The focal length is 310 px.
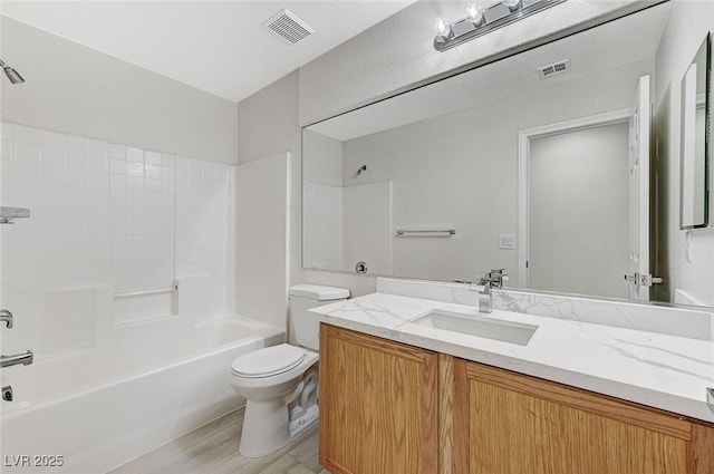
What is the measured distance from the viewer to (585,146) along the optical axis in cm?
131

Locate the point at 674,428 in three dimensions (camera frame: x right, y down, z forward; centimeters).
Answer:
(71, 43, 70)

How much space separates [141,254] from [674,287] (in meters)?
3.06

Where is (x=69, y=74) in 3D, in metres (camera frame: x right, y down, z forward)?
(-1.87, -1.06, 2.04)

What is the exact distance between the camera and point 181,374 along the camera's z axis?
6.22 ft

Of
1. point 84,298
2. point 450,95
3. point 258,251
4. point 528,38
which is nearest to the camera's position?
point 528,38

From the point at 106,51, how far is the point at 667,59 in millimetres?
3102

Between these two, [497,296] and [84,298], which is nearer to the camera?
[497,296]

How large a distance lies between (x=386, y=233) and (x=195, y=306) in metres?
1.81

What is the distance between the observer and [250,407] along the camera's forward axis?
175 cm

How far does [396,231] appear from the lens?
6.25 feet

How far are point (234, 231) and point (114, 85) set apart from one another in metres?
1.39

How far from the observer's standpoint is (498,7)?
142 cm

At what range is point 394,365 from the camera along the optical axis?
1163 millimetres

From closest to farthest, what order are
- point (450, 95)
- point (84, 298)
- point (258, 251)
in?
point (450, 95)
point (84, 298)
point (258, 251)

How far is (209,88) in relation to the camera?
270 centimetres

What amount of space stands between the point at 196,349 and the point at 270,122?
78.7 inches

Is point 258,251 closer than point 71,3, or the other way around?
point 71,3

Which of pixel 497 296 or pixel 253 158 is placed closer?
pixel 497 296

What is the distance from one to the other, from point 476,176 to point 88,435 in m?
2.33

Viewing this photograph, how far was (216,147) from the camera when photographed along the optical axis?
9.39 feet

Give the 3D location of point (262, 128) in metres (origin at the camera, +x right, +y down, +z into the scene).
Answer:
(-0.83, -0.95, 2.75)

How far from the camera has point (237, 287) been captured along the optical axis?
9.64 ft
